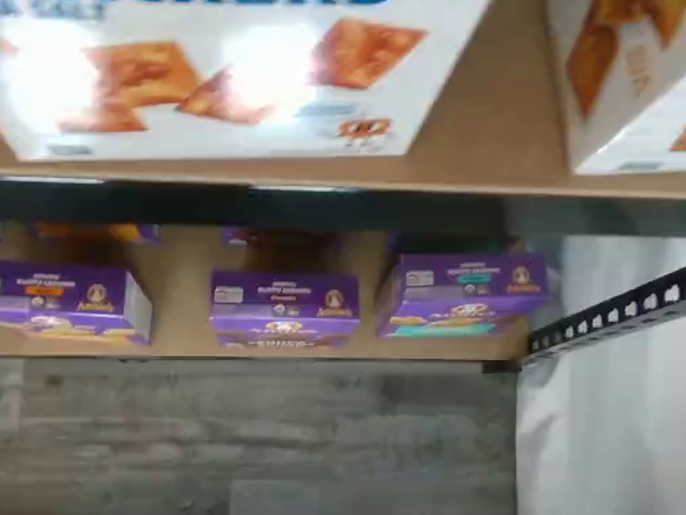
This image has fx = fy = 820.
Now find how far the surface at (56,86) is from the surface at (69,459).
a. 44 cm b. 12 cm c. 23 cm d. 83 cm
d
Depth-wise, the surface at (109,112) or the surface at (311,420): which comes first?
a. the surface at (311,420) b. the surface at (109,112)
b
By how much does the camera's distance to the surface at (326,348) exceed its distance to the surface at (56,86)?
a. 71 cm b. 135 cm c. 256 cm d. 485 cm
a
